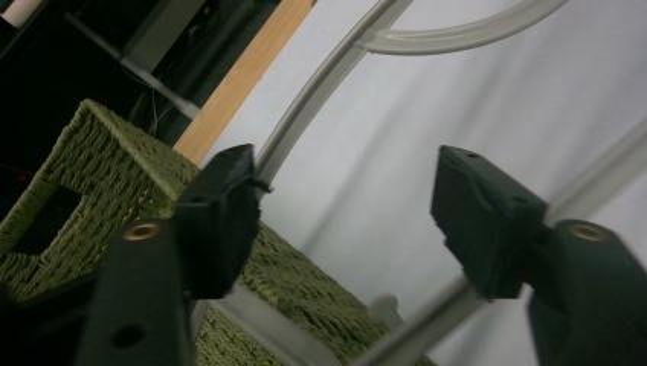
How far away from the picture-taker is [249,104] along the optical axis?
39.3 centimetres

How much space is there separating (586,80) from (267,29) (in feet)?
1.271

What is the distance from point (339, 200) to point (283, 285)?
129 mm

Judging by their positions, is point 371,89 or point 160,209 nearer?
point 371,89

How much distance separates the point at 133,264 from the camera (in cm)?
6.3

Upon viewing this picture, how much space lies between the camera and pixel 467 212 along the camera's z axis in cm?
8.8

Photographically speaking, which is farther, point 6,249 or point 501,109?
point 6,249

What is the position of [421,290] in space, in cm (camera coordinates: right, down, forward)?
(6.7, 7.3, 22.6)

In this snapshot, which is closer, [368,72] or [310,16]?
[368,72]

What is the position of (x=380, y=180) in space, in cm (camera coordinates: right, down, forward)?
(4.7, -0.2, 27.5)

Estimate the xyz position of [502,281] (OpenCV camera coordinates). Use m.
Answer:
(0.042, 0.023, 0.078)

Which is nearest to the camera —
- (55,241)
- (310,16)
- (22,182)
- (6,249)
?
(6,249)

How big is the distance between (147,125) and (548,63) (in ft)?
6.268

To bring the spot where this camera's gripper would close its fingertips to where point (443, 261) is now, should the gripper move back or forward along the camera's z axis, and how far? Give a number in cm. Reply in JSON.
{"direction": "forward", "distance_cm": 12.0}

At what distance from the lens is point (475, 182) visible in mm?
87

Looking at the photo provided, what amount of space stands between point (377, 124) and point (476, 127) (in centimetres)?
8.3

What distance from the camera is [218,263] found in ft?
0.257

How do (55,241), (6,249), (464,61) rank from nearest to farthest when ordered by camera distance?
(464,61) → (6,249) → (55,241)

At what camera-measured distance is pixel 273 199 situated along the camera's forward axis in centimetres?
31.8

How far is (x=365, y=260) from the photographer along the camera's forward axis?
0.253 metres

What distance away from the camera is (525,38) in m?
0.266

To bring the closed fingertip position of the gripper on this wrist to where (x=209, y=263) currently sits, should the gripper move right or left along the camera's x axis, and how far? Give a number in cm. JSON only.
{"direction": "left", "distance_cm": 3.2}

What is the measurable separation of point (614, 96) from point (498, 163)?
0.084 meters

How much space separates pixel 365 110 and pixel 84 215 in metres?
0.309

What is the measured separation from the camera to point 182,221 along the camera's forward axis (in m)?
0.075

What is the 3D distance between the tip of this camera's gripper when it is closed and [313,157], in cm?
21.0

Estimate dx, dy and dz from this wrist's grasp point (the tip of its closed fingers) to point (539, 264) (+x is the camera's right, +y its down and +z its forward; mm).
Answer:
(42, 22, -37)
